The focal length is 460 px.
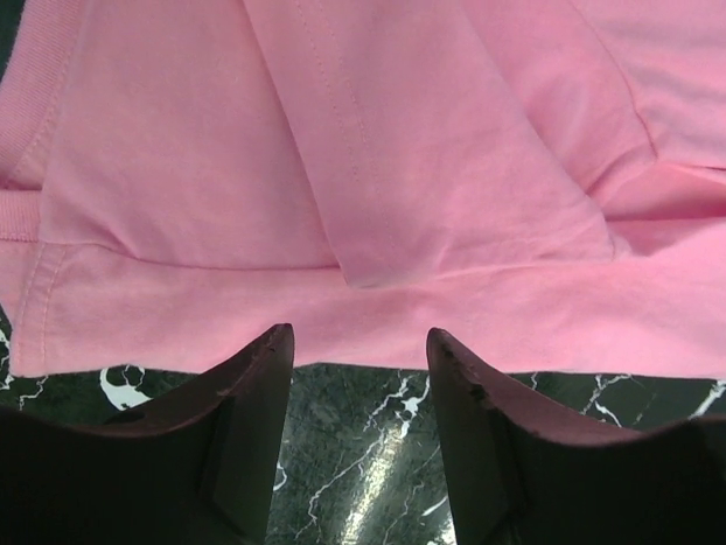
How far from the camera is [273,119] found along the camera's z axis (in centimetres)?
14.7

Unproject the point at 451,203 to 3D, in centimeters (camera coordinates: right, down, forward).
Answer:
(3.2, -2.5, 16.3)

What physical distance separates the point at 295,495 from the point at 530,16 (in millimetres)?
238

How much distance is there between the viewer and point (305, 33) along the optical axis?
135mm

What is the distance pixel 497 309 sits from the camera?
7.39 inches

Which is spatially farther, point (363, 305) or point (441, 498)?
point (441, 498)

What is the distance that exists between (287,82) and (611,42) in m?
0.114

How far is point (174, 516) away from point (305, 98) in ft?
0.393

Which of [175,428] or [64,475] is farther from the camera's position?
[175,428]

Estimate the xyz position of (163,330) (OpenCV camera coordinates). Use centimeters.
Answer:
(-7.1, 2.1, 16.1)

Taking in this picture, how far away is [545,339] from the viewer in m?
0.199

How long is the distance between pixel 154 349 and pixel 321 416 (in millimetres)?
87

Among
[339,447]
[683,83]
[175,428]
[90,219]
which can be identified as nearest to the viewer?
[175,428]

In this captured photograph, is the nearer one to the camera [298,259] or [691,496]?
[691,496]

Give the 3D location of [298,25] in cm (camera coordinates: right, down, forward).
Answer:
(-1.9, -7.3, 13.4)

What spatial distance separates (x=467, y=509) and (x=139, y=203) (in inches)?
5.19

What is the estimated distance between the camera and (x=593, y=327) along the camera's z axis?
0.680 ft

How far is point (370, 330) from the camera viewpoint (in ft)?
0.587

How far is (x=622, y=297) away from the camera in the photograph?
20.7 centimetres

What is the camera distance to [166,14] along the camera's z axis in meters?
0.129

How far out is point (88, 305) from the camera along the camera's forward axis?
0.493ft

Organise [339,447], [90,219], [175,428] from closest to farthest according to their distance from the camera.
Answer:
[175,428] → [90,219] → [339,447]

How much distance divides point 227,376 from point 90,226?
8.4cm
